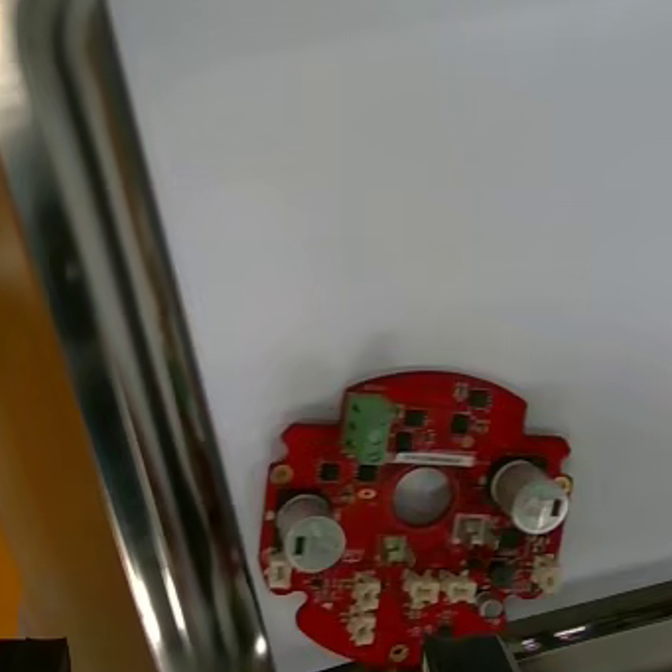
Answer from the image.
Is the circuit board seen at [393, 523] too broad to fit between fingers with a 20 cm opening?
No
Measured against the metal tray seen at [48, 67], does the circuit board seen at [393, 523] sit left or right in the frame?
Right
